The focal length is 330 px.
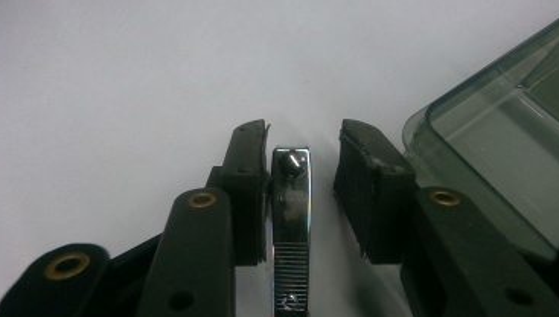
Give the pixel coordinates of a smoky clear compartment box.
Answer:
(521, 147)

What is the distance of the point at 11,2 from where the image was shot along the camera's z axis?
156 mm

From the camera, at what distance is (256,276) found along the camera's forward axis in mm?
95

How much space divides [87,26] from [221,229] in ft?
0.439

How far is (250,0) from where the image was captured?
14.6cm

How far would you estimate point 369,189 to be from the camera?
0.073 metres

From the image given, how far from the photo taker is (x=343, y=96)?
12.2 cm

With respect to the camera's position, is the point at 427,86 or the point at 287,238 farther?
the point at 427,86

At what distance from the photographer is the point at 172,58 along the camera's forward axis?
135 millimetres

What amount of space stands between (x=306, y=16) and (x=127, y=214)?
0.345ft

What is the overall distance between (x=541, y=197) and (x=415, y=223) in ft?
0.206

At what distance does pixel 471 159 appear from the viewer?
4.27 inches

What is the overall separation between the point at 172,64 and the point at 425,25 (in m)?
0.104

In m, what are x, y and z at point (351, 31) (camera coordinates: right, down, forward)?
(0.029, -0.052, 0.135)

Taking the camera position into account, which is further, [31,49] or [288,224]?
[31,49]

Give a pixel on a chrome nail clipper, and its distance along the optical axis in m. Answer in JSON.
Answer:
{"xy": [291, 223], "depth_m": 0.085}

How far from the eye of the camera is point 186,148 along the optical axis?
0.384 feet

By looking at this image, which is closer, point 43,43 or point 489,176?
point 489,176

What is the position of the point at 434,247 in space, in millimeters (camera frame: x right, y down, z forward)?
(28, 16, 60)
